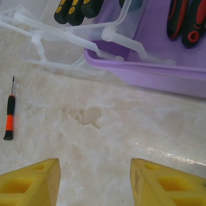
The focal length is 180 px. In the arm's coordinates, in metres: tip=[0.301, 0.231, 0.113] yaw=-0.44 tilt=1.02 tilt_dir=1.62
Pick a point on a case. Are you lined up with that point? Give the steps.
Case: at (165, 74)
Going straight down, the gripper lands at: (157, 170)
Offset right in the image: about 0.037 m
Offset up in the image: about 0.060 m
Image right, in the arm's axes = (cos(yaw), sin(yaw)) = (cos(-0.44), sin(-0.44)) = (0.905, -0.426)
Image up, in the arm's axes = (-sin(yaw), cos(yaw)) = (0.426, 0.905)
Move = offset right * image right + offset up * image up = 0.037 * (0.905, -0.426) + 0.060 * (0.426, 0.905) = (0.059, 0.039) m
Target = tip + move = (0.301, 0.231) + (0.059, 0.039) = (0.360, 0.270) m
Length of the move = sqrt(0.059^2 + 0.039^2) = 0.071 m
Lined up (within 0.02 m)? 0.071 >= 0.02, so no
